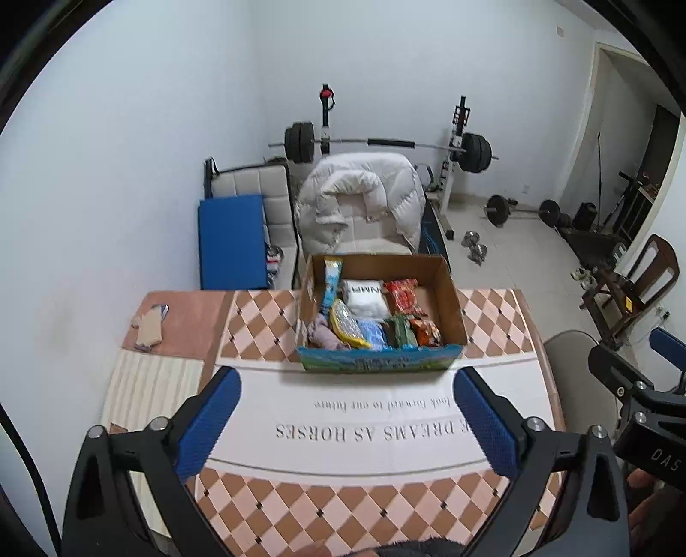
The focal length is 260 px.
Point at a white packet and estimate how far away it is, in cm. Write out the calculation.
Position in the image: (365, 296)
Edge pixels: (344, 300), (385, 300)
Apparent span = 385 - 344 = 41 px
Physical span: about 9.5 cm
Distance = focal length * physical span / apparent span = 260 * 9.5 / 41 = 60.2 cm
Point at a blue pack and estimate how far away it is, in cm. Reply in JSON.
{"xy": [374, 333], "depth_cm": 55.9}
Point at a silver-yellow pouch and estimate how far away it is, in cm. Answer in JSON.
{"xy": [346, 328], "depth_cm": 53.7}
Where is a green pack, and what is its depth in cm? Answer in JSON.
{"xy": [399, 332], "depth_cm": 54.0}
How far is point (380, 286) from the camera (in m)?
0.619
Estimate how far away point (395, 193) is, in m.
1.088
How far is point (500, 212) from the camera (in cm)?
197.1
